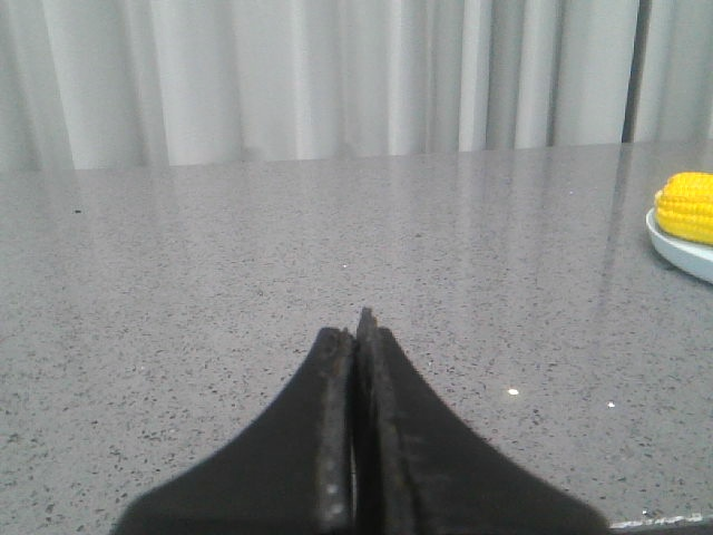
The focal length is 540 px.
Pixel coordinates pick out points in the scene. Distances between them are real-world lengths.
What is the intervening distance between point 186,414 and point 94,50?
24.62 inches

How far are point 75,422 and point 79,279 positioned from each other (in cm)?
18.4

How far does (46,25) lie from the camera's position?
0.695m

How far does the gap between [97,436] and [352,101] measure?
0.623 metres

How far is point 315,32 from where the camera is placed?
2.393 ft

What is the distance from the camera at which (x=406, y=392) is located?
89mm

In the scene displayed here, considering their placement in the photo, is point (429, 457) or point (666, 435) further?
point (666, 435)

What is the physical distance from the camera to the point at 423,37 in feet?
2.458

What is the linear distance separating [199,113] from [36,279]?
398 millimetres

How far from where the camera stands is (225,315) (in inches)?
13.65

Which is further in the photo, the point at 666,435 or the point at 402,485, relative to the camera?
the point at 666,435

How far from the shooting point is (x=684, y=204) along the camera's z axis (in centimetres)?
41.1

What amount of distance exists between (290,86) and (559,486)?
647 mm

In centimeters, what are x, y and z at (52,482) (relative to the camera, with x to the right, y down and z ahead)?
(-12.2, 9.6, 22.0)

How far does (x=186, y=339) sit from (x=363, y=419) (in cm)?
24.3

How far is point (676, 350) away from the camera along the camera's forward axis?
0.292m

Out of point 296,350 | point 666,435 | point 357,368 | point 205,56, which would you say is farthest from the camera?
point 205,56

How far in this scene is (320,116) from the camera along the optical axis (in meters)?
0.771

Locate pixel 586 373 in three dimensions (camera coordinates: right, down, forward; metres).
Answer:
(0.114, 0.065, 0.275)

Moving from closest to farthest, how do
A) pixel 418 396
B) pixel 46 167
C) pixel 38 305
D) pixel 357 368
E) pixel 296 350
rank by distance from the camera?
pixel 418 396 → pixel 357 368 → pixel 296 350 → pixel 38 305 → pixel 46 167

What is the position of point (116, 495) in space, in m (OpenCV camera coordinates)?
(-0.093, 0.097, 0.212)

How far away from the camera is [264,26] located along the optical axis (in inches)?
28.69
